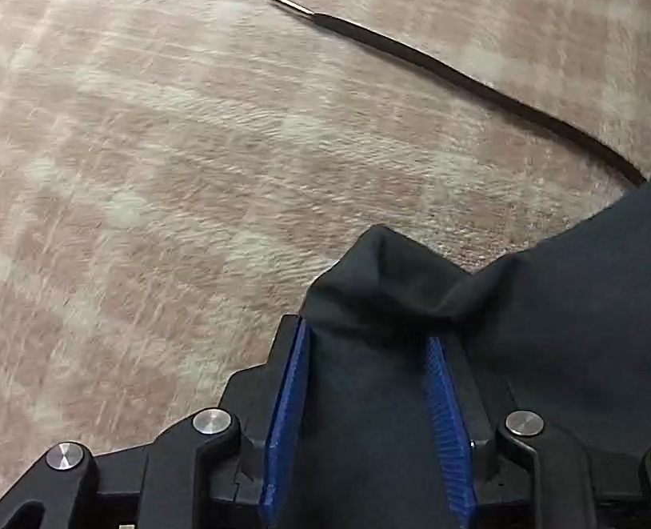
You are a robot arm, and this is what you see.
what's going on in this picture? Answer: a gripper with blue pads is positioned around a piece of dark fabric on a pinkish-tan and cream patterned surface, with a dark cord nearby.
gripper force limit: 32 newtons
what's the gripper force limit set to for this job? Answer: the gripper force limit is 32 newtons.
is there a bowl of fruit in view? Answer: no, there isn't
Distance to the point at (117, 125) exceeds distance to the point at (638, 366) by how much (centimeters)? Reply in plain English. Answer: Roughly 5.9 centimeters farther from the camera.
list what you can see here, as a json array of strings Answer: ["dark fabric", "dark cord with a metal tip", "black gripper with blue pads", "patterned tan and cream surface"]
